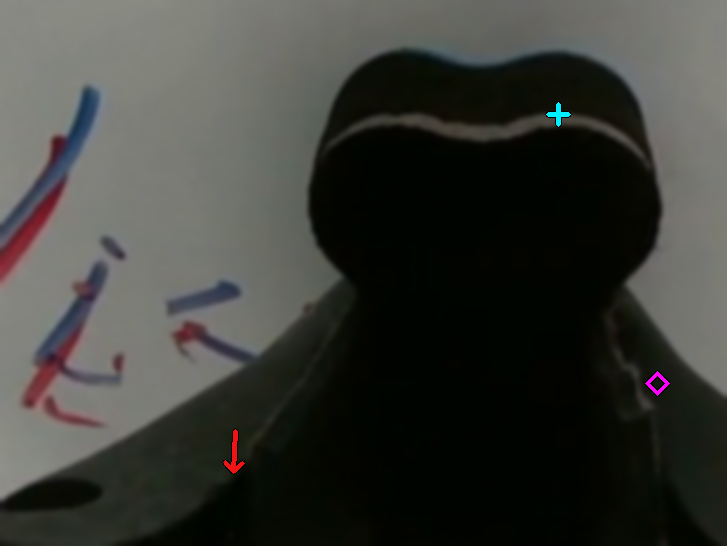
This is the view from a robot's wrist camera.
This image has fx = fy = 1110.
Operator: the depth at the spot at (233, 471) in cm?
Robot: 8.5
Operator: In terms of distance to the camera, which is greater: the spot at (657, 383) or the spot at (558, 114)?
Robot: spot at (558, 114)
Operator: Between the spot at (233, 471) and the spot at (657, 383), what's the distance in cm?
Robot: 4.0
